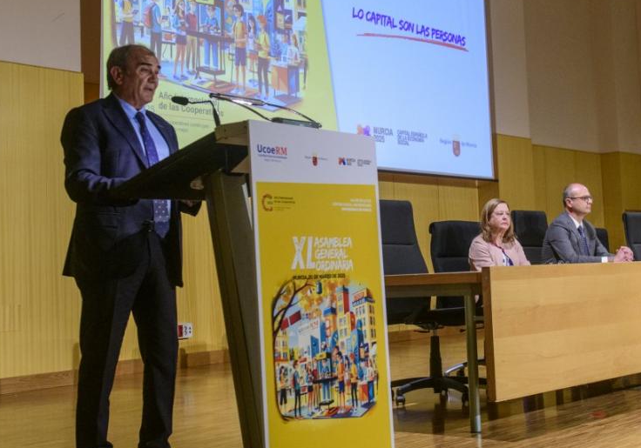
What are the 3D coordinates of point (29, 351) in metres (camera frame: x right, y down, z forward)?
(-1.83, 0.80, 6.05)

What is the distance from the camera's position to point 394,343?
28.0 feet

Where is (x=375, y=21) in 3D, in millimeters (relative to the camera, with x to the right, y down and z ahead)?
(466, -1716, 7761)

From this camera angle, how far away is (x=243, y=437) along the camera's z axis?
238 cm

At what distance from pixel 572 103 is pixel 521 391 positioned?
29.4 feet

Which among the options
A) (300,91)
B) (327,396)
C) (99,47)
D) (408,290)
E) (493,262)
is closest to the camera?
(327,396)

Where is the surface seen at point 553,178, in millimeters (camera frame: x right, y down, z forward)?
(2849, -551, 11137)

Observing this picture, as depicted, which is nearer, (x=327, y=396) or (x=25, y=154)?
(x=327, y=396)

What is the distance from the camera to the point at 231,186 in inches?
96.2

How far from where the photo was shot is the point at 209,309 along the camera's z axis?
705cm

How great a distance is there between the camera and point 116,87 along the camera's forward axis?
282 centimetres

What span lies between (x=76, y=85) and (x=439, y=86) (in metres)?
3.38

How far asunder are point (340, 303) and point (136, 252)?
0.64 metres

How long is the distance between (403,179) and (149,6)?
3.26m

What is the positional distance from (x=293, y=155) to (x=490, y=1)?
25.5 feet

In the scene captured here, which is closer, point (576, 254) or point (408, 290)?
point (408, 290)

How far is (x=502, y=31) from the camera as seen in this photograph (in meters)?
9.75

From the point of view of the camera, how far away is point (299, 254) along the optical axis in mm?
2350

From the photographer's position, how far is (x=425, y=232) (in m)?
8.79

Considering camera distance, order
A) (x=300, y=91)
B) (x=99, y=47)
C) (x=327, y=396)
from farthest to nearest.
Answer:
(x=300, y=91) > (x=99, y=47) > (x=327, y=396)

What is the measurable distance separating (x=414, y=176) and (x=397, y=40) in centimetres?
140

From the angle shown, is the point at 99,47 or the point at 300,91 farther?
the point at 300,91

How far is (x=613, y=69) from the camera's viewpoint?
1215 centimetres
